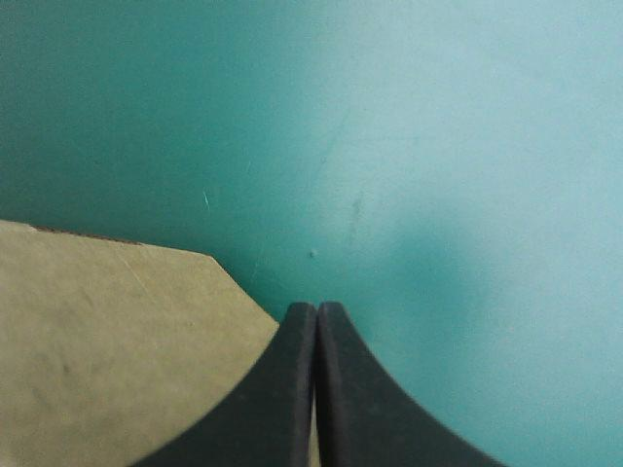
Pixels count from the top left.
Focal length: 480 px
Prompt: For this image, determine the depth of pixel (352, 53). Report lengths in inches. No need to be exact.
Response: It's roughly 11 in from the lens.

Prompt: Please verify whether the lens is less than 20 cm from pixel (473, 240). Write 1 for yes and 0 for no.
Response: 0

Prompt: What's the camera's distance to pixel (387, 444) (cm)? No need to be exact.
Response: Around 6 cm.

